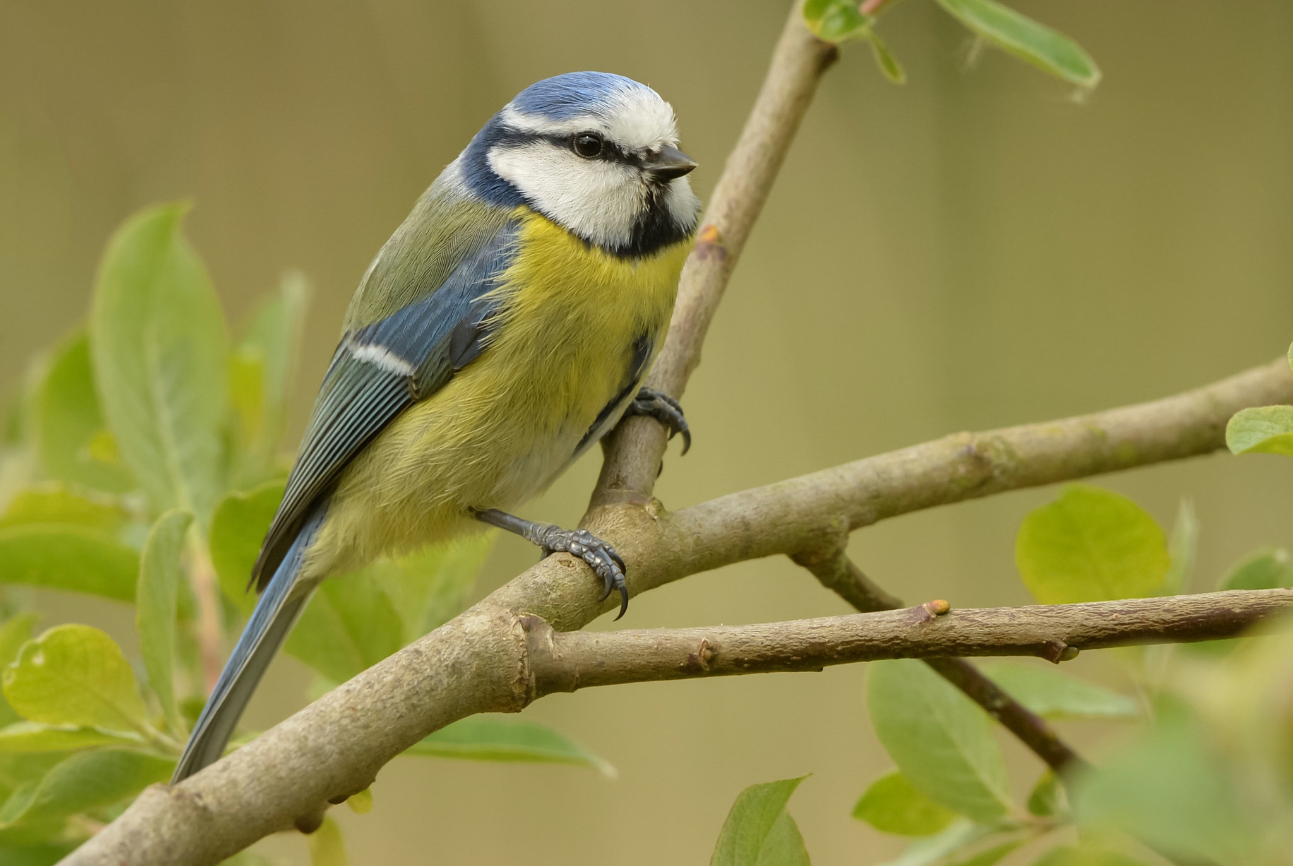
[request] I want to know how far the yellow-green leaf @ (162, 360) is from the camera. Tell me briefly.
[reply] 23.0 centimetres or so.
[request] I want to know how far the bird @ (482, 356) is from the camera. Tell me briefly.
[reply] 24.0 centimetres or so.
[request] I want to know how far the point at (556, 105) is from the camera. Tell me briefly.
[reply] 25.1 centimetres or so.
[request] I want to know how far the point at (506, 224) is from the camera. Tell me briefly.
[reply] 24.7 centimetres or so.
